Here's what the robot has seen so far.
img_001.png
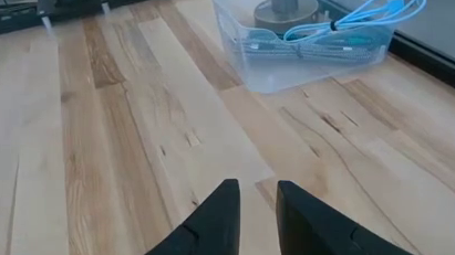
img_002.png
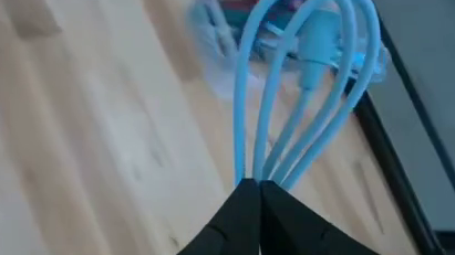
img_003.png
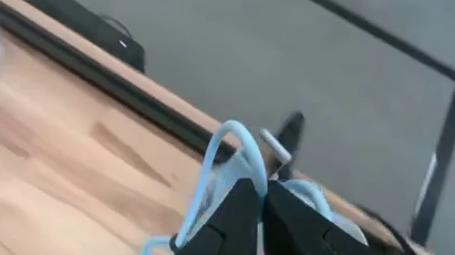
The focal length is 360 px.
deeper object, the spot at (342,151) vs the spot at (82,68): the spot at (342,151)
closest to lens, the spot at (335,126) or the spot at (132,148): the spot at (132,148)
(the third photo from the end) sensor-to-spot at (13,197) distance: 31.2 cm
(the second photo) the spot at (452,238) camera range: 48.1 cm
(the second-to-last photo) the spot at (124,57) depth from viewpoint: 35.9 cm
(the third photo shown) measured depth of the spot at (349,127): 139.0 cm
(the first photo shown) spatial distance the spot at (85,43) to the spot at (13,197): 30.4 cm
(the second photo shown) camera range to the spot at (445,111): 182.6 cm
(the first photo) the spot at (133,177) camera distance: 31.7 cm
